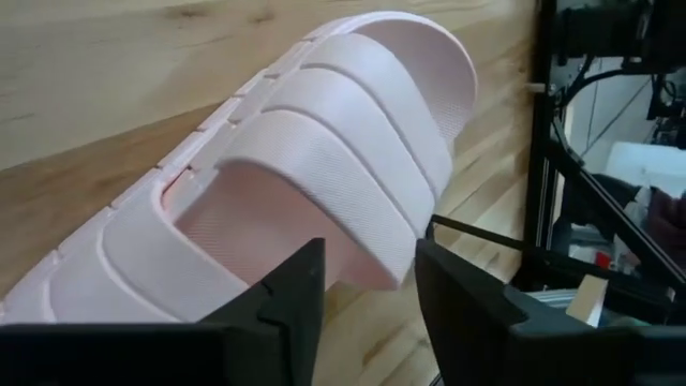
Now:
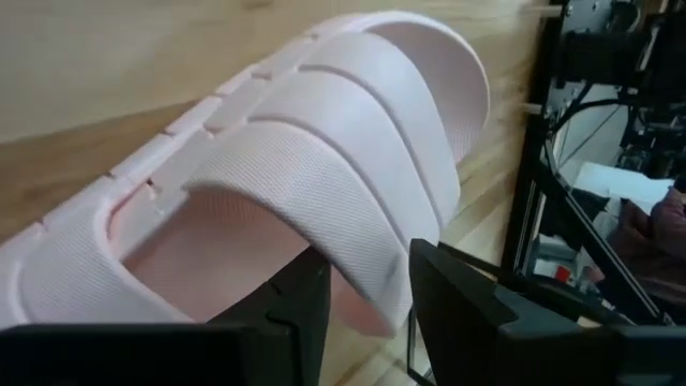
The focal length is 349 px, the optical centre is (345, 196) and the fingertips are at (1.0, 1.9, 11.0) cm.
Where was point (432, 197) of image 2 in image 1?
[424, 170]
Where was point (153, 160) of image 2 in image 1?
[191, 150]
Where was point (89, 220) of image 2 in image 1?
[147, 197]
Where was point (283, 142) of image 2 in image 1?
[290, 125]
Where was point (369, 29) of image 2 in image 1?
[355, 30]
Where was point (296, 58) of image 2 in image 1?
[297, 59]
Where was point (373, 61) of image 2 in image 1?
[359, 57]
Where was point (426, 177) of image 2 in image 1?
[414, 151]
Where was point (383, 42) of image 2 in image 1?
[366, 40]
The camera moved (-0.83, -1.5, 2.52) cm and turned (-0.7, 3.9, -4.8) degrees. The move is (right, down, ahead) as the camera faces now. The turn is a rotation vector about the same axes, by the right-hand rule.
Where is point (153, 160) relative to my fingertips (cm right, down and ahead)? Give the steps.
In image 1: (191, 150)
Lens distortion: small
Corrected for the turn = (191, 150) rotated by (0.7, -3.9, 4.8) degrees = (166, 130)
Parallax in y = 130 − 160 = -30 px
Pixels from centre = 130 − 196 = -66 px
Depth = (focal length × move down − pixels from centre × move ahead) / parallax = (349 × (-1.5) − (-66) × 2.52) / (-30) = (-523.5 − (-166.32)) / (-30) = -357.18 / (-30) = 11.9 cm
Right of the camera = (x − centre x) × depth / focal length = (153 − 345) × 11.9 / 349 = -6.5 cm
Down from the camera = (y − centre y) × depth / focal length = (160 − 196) × 11.9 / 349 = -1.2 cm
Offset = (right, down, depth) − fingertips = (-6.5, -1.2, 11.9) − (1.0, 1.9, 11.0) = (-7.5, -3.1, 0.9) cm
Between the fingers? no
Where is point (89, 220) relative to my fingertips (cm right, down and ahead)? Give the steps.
In image 1: (147, 197)
Lens distortion: small
Corrected for the turn = (147, 197) rotated by (0.7, -3.9, 4.8) degrees = (115, 174)
Parallax in y = 174 − 220 = -46 px
Pixels from centre = 174 − 196 = -22 px
Depth = (focal length × move down − pixels from centre × move ahead) / parallax = (349 × (-1.5) − (-22) × 2.52) / (-46) = (-523.5 − (-55.44)) / (-46) = -468.06 / (-46) = 10.2 cm
Right of the camera = (x − centre x) × depth / focal length = (89 − 345) × 10.2 / 349 = -7.5 cm
Down from the camera = (y − centre y) × depth / focal length = (220 − 196) × 10.2 / 349 = 0.7 cm
Offset = (right, down, depth) − fingertips = (-7.5, 0.7, 10.2) − (1.0, 1.9, 11.0) = (-8.5, -1.2, -0.8) cm
Between the fingers? no
